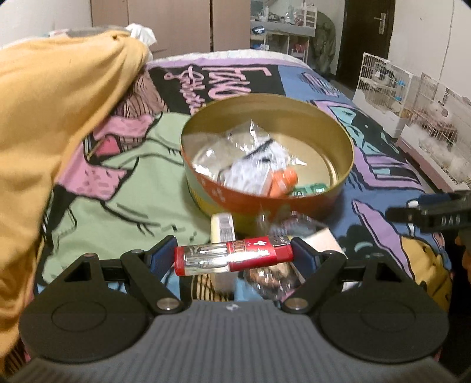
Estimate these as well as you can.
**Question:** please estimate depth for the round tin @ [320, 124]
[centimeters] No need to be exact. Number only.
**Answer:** 37

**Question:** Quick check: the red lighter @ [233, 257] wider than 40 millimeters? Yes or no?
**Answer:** No

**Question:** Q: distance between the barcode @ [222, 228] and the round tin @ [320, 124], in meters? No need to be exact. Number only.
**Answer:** 0.28

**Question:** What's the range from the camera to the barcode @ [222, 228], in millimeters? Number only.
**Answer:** 228

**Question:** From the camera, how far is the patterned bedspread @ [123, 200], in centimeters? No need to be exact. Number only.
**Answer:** 31

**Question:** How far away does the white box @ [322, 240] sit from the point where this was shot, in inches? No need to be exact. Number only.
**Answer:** 9

